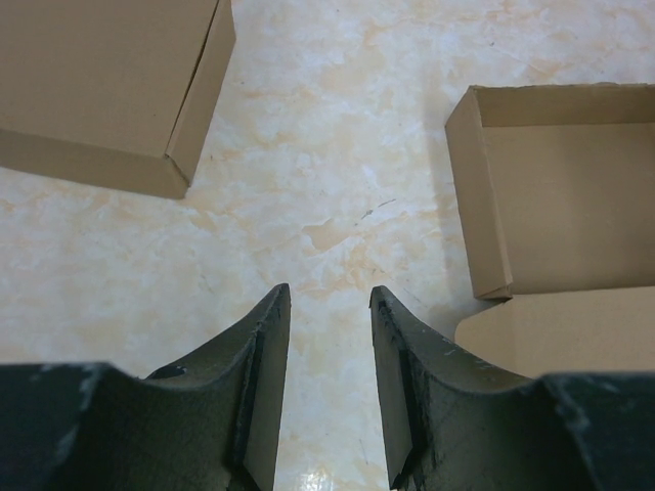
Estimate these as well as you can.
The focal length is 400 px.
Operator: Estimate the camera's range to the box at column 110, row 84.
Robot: 0.333m.
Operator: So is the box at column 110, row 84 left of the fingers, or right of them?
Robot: Left.
